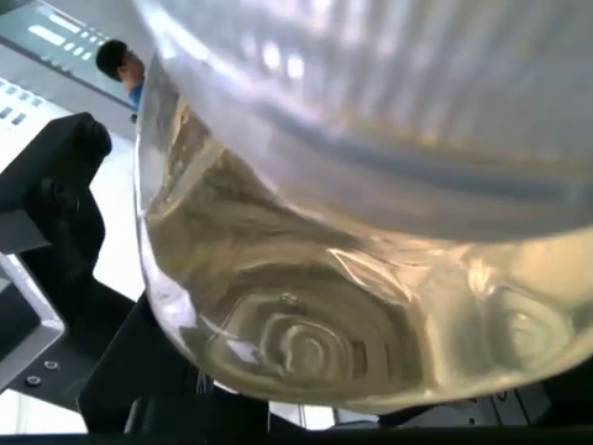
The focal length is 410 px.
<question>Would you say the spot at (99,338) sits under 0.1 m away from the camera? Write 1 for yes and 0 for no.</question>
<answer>0</answer>
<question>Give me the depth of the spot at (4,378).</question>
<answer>0.298 m</answer>
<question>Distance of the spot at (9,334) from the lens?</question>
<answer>0.295 m</answer>
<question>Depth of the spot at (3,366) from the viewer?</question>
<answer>0.300 m</answer>
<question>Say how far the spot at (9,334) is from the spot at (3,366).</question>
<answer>0.027 m</answer>
